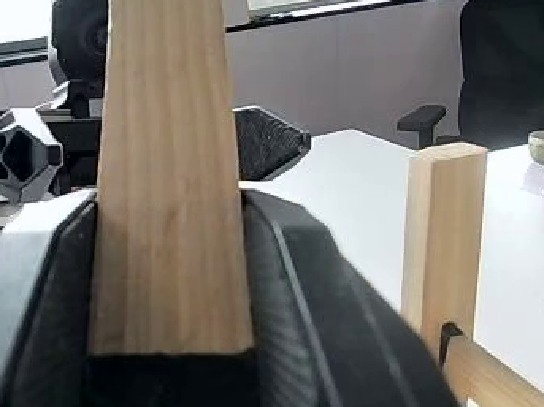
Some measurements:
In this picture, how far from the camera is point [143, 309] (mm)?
86

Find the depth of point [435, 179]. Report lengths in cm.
25.5

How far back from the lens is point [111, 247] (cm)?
8.8

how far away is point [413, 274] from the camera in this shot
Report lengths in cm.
27.7

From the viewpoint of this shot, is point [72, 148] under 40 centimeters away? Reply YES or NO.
YES

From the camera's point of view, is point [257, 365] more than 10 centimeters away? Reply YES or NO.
NO

